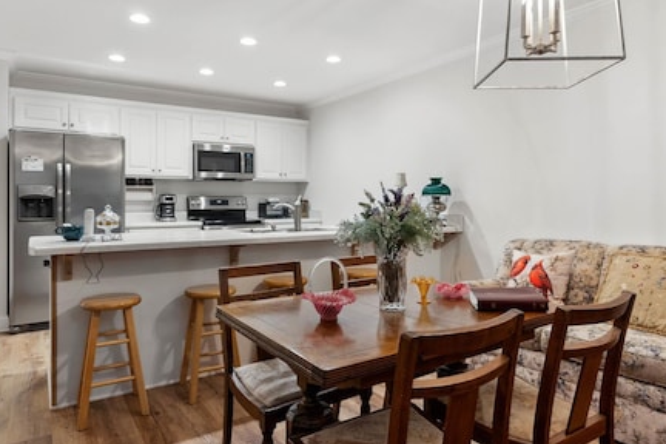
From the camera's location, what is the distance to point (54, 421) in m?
2.58

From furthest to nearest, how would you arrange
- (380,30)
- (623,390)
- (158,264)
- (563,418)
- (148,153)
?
1. (148,153)
2. (380,30)
3. (158,264)
4. (623,390)
5. (563,418)

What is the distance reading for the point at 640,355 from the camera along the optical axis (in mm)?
2303

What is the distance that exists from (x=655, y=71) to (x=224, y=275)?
2.92m

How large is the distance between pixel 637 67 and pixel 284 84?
11.2 ft

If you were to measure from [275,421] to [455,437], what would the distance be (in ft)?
2.54

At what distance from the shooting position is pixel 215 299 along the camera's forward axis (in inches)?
120

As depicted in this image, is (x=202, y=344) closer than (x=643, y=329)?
No

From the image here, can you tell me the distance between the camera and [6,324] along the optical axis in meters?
4.23

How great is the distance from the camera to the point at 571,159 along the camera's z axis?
11.2 ft

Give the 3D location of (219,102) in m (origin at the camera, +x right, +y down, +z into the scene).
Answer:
(-1.47, -1.55, 5.91)

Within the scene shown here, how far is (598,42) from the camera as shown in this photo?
323cm

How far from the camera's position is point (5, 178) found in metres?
4.24

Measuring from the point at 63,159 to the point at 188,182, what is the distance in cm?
162

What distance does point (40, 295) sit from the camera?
4.27 metres

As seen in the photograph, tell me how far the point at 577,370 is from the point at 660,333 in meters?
0.50

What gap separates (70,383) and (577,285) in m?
3.21

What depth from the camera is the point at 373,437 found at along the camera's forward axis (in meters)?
1.48

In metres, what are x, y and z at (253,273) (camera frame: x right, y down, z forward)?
(-0.37, 0.24, 2.19)

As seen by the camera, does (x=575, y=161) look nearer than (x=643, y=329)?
No

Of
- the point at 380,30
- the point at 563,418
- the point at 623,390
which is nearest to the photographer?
the point at 563,418

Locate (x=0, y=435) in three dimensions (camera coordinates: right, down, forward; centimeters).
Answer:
(-168, 107, 242)
